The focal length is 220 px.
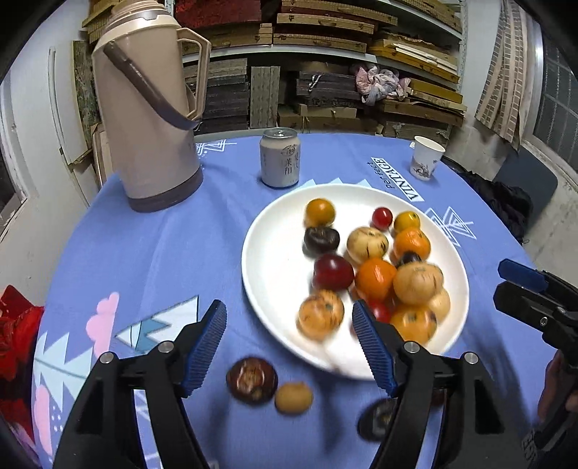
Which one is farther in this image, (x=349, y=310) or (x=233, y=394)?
(x=349, y=310)

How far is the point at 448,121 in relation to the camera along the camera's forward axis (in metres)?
1.069

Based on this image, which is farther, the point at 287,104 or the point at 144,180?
the point at 287,104

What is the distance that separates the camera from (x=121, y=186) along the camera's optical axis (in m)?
0.374

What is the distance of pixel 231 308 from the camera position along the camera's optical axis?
0.692 feet

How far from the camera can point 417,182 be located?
404 mm

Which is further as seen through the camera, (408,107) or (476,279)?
(408,107)

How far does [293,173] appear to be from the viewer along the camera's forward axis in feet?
1.136

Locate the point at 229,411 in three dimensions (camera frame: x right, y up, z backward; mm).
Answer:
(-50, -138, -143)

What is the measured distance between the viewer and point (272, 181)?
1.154 ft

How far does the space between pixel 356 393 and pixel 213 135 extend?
1370mm

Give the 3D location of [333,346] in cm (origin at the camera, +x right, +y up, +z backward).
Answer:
(3.8, -8.8, -17.7)

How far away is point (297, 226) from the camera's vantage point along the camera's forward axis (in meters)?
0.278

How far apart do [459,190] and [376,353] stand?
51.2 centimetres

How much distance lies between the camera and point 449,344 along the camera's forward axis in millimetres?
145

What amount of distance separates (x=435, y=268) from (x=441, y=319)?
62mm

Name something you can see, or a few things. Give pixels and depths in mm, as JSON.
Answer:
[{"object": "small tan fruit", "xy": [293, 397], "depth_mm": 136}, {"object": "blue tablecloth", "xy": [145, 260], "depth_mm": 248}, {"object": "white plate", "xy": [260, 251], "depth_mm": 232}, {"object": "dark fruit", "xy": [251, 379], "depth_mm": 148}]

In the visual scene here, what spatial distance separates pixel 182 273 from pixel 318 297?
6.34 inches
